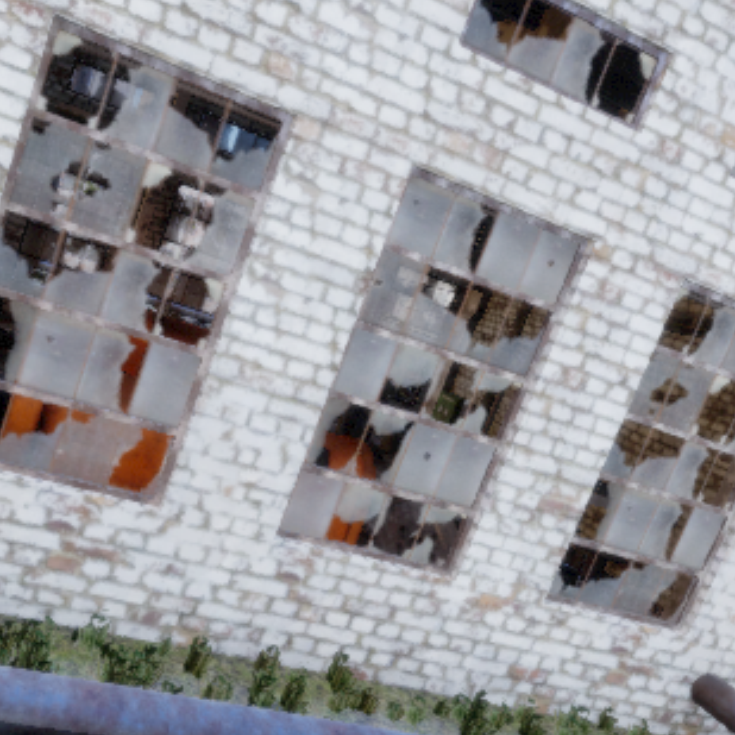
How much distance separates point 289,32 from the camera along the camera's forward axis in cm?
872

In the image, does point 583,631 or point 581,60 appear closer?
point 583,631

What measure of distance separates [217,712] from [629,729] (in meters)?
8.54

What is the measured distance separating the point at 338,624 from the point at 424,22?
312 inches

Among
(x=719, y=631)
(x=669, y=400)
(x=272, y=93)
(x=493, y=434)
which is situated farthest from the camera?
(x=493, y=434)

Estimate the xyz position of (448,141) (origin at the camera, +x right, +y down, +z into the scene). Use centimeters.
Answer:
(91, -280, 980)

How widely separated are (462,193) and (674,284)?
11.6ft

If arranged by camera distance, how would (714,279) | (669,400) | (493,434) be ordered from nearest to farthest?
(714,279), (669,400), (493,434)

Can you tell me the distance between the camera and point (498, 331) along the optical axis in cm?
2969

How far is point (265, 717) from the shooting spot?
22.6 feet

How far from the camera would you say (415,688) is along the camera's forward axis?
11529mm

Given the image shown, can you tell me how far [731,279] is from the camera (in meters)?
12.0

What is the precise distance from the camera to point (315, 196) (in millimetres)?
9272

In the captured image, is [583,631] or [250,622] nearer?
[250,622]

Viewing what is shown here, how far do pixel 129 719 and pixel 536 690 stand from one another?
26.3 feet

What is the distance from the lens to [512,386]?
91.8ft

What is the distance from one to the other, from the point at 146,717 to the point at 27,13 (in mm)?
7076

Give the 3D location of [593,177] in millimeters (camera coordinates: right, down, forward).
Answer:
(2848, -2497, 10728)

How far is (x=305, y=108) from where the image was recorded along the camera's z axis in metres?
8.99

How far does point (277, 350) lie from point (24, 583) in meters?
4.29

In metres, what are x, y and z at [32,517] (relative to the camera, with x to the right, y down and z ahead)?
(-4.12, 1.84, 8.73)

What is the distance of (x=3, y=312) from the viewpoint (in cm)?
2456

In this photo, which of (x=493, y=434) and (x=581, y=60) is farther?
(x=493, y=434)
